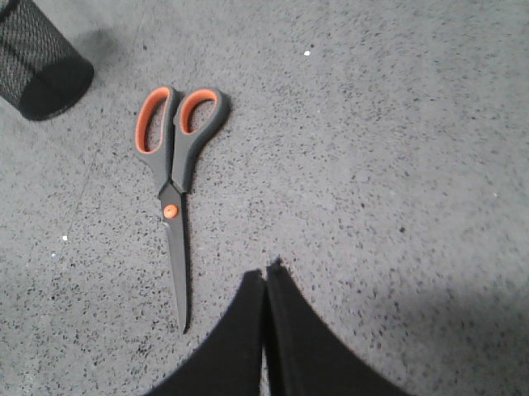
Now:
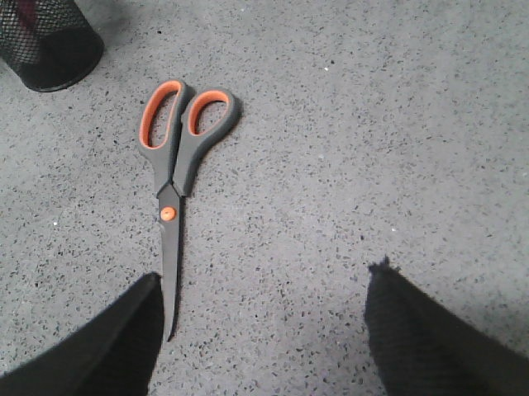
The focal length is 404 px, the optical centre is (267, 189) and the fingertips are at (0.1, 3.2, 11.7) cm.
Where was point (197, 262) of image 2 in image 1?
[205, 254]
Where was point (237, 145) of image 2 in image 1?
[230, 138]
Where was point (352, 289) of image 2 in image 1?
[359, 256]
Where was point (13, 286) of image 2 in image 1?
[31, 302]
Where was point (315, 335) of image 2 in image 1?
[328, 306]
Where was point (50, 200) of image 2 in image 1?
[58, 216]
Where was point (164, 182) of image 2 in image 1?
[163, 182]
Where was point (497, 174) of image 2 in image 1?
[489, 122]
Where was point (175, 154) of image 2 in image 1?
[171, 155]
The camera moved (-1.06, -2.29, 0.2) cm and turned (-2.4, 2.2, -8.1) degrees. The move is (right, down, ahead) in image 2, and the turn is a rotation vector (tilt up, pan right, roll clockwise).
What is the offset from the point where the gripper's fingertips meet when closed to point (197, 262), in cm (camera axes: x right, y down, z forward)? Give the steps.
In image 1: (205, 254)
Lens distortion: small
With the camera's turn undone = (205, 254) rotated by (2.4, -2.2, 8.1) degrees = (182, 227)
Shift in y = 227 − 262 = -35 px
Pixels from centre = 227 − 189 = 38 px
Depth = (focal length × move down − pixels from centre × move ahead) ÷ shift = (404 × (-2.29) − 38 × 0.2) ÷ (-35) = (-925.16 − 7.6) ÷ (-35) = -932.76 ÷ (-35) = 26.7 cm
Right of the camera = (x − centre x) × depth ÷ focal length = (197 − 267) × 26.7 ÷ 404 = -4.6 cm
Down from the camera = (y − centre y) × depth ÷ focal length = (262 − 189) × 26.7 ÷ 404 = 4.8 cm
Offset = (right, down, depth) − fingertips = (-4.6, 4.8, 26.7) − (0.1, 3.2, 11.7) = (-4.7, 1.6, 15.0) cm
Would the fingertips close on that exact spot? no
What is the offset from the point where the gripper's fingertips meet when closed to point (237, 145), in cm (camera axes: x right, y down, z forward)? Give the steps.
In image 1: (230, 138)
Lens distortion: small
With the camera's turn undone = (230, 138) rotated by (2.4, -2.2, 8.1) degrees = (223, 115)
Shift in y = 115 − 145 = -30 px
Pixels from centre = 115 − 189 = -74 px
Depth = (focal length × move down − pixels from centre × move ahead) ÷ shift = (404 × (-2.29) − (-74) × 0.2) ÷ (-30) = (-925.16 − (-14.8)) ÷ (-30) = -910.36 ÷ (-30) = 30.3 cm
Right of the camera = (x − centre x) × depth ÷ focal length = (237 − 267) × 30.3 ÷ 404 = -2.2 cm
Down from the camera = (y − centre y) × depth ÷ focal length = (145 − 189) × 30.3 ÷ 404 = -3.3 cm
Offset = (right, down, depth) − fingertips = (-2.2, -3.3, 30.3) − (0.1, 3.2, 11.7) = (-2.3, -6.5, 18.6) cm
Would the fingertips close on that exact spot? no
